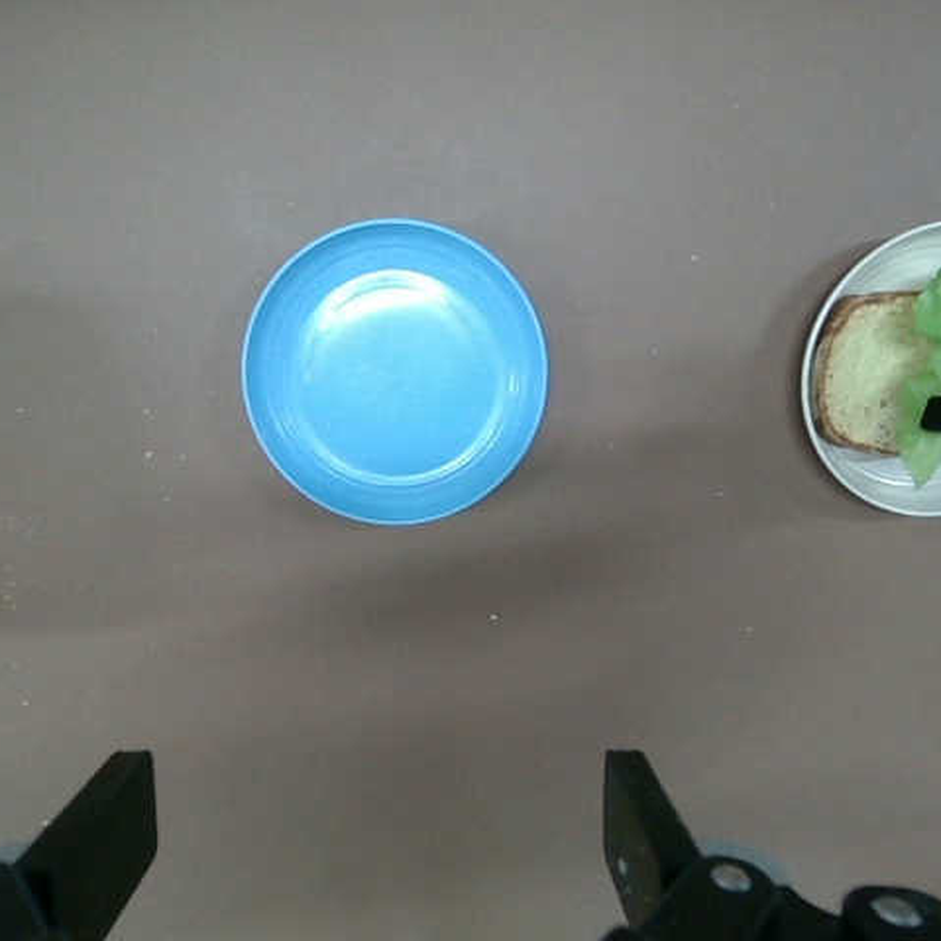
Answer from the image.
the blue plate at (395, 360) breadth	20 centimeters.
the bread slice at (871, 346) real-world length	10 centimeters.
depth at the bread slice at (871, 346)	50 centimeters.
